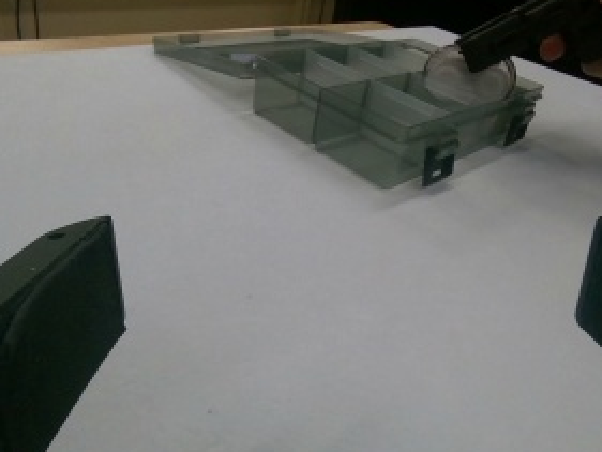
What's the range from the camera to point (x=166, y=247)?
0.203 m
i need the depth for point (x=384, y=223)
0.243 m
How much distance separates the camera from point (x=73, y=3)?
1.348 m
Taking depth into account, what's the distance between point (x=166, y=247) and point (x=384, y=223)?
0.111 m
